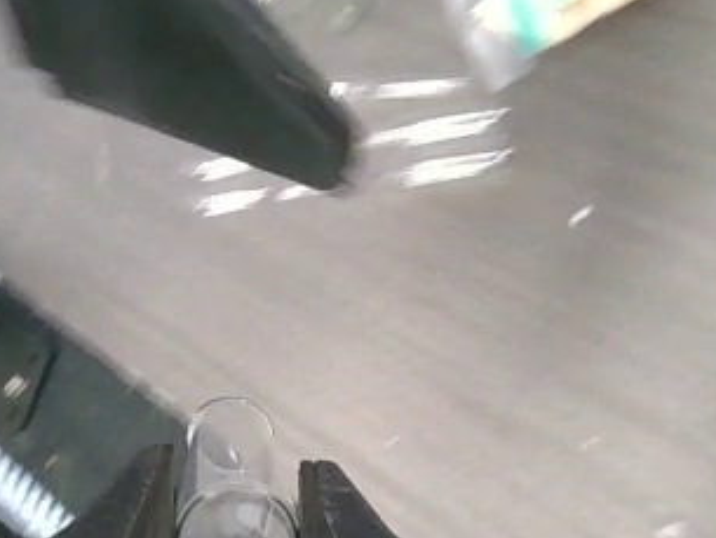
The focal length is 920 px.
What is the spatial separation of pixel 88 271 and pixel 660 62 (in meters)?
0.332

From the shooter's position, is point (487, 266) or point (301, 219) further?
point (301, 219)

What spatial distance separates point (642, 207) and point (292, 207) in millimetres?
170

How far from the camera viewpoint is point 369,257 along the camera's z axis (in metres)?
0.455

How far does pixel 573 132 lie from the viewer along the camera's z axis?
0.411 m

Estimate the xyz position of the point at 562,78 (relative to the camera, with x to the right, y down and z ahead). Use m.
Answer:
(0.086, -0.080, 0.414)

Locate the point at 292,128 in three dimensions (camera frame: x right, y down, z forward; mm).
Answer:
(-12, -26, 173)

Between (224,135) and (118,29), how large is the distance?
0.028 metres

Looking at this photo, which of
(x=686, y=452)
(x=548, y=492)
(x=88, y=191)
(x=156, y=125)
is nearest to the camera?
(x=156, y=125)

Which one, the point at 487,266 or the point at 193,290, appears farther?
the point at 193,290

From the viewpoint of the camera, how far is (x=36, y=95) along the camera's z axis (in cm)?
57.1

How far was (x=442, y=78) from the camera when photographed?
441 mm

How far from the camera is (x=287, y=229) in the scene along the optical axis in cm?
47.9

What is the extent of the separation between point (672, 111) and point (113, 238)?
0.308m

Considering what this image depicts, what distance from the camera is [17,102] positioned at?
0.579m

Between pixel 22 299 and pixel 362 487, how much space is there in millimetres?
265

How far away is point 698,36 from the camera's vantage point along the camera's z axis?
38.9cm

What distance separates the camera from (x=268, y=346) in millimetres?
482

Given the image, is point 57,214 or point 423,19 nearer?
point 423,19

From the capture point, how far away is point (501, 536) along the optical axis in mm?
417

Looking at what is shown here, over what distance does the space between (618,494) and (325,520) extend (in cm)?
31.4

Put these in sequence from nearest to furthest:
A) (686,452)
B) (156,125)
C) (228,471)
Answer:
(228,471)
(156,125)
(686,452)

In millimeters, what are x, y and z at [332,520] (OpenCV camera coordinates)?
(-3, 30, 108)
